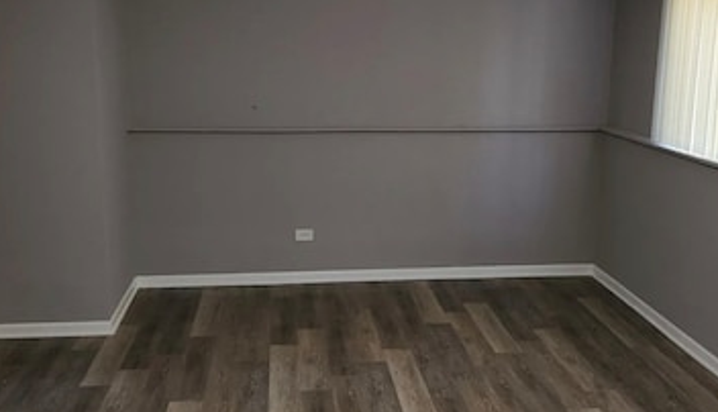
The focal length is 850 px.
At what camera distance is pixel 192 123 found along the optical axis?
5.72 meters

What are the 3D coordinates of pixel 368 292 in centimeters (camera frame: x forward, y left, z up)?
(582, -6, -60)

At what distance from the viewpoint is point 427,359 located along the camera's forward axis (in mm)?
4654

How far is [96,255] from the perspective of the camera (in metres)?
4.92

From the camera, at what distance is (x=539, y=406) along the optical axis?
4.06 m

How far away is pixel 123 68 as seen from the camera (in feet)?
18.0

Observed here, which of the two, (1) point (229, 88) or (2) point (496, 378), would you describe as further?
(1) point (229, 88)

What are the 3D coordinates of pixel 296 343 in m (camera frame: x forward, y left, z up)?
(4.89, 0.36, -0.80)

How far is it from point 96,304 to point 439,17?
9.53ft

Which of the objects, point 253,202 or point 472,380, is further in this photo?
point 253,202

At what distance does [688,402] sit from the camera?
13.4 ft

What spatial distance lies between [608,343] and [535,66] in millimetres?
2070

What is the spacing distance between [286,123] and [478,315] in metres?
1.83

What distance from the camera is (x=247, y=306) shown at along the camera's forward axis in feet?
18.1

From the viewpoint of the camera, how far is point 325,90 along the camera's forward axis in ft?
19.0

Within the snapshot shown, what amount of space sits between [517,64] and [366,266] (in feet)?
5.82

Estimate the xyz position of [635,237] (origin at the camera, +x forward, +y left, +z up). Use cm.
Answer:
(551, -182, -21)

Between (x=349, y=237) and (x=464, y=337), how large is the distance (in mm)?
1337

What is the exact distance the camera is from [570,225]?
615cm

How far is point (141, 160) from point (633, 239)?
331 centimetres
